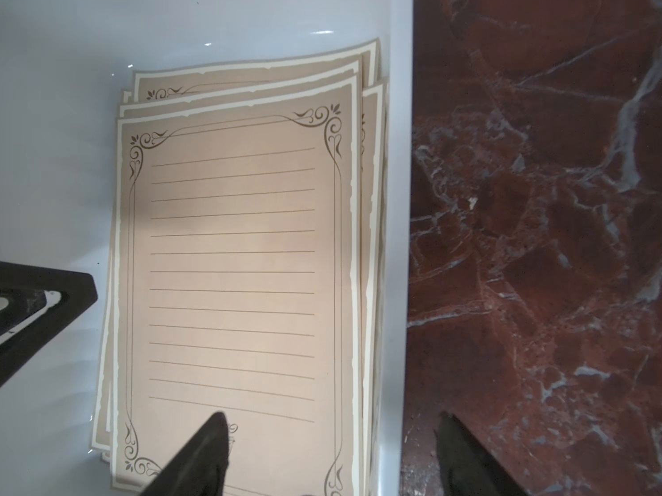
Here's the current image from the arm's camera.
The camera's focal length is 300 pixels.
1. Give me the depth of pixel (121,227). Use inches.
About 8.9 in.
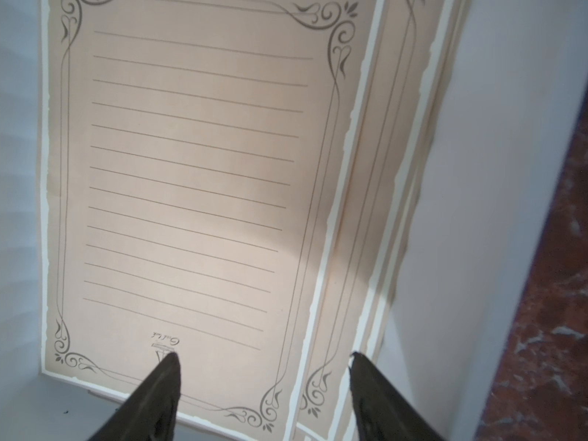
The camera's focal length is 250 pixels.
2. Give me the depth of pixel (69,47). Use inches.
About 5.1 in.
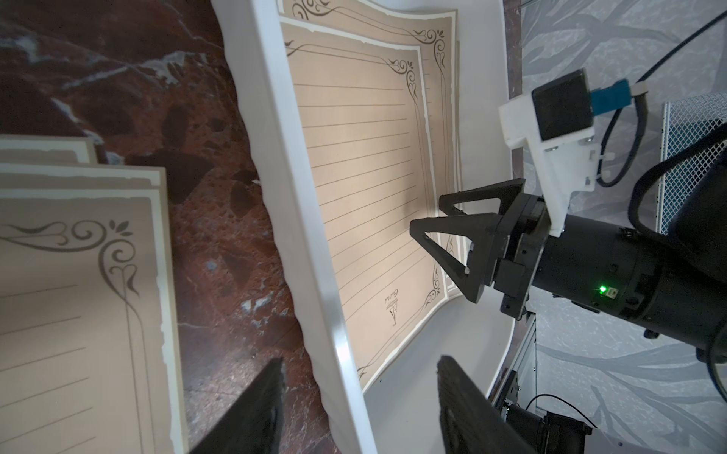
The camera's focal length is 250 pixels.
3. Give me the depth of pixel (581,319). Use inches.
About 25.0 in.
